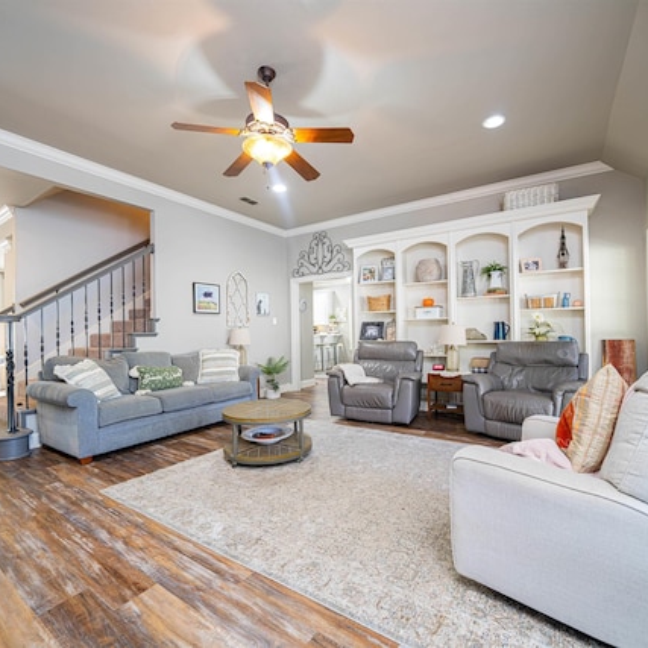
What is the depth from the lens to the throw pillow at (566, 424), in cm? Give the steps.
Edge pixels: (569, 400), (565, 450)
Actual size across the line of sight ~ 24.6 cm
Apparent size = sqrt((569 - 565)**2 + (450 - 400)**2) = 50 px
Focal length ~ 350 px
Distance = focal length * actual size / apparent size = 350 * 24.6 / 50 = 172.2 cm
